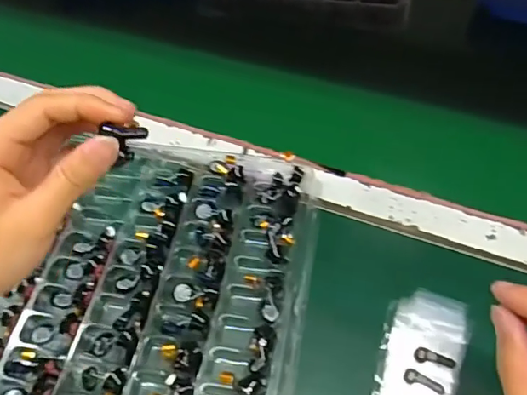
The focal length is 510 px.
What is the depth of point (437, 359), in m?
0.353
